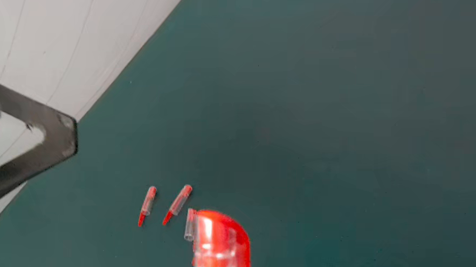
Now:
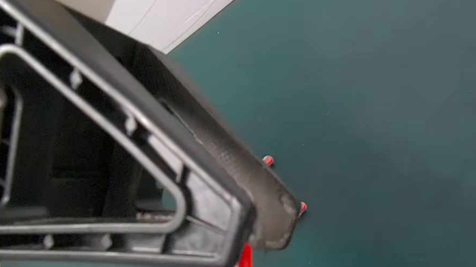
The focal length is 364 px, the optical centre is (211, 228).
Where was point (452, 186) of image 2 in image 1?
[323, 178]
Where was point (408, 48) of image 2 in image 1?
[280, 70]
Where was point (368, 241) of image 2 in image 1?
[270, 237]
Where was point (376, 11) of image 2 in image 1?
[253, 42]
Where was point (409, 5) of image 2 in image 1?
[277, 33]
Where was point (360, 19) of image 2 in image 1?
[242, 51]
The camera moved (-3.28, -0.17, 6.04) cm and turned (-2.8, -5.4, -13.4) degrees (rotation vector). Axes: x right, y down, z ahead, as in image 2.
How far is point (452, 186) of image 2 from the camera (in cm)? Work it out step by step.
Match in image 1: (323, 178)
Lens distortion: small
Without the rotation = (323, 178) rotated by (2.8, 5.4, 13.4) degrees = (374, 190)
Parallax in x = 374 − 452 = -78 px
Pixels from centre = 374 − 211 = 163 px
Depth = (focal length × move right − pixels from centre × move ahead) / parallax = (364 × (-3.28) − 163 × 6.04) / (-78) = (-1193.92 − 984.52) / (-78) = -2178.44 / (-78) = 27.9 cm
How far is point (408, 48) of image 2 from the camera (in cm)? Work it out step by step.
Match in image 1: (280, 70)
Lens distortion: small, but non-square pixels can throw off triangulation
Depth by eye ≈ 38.4 cm
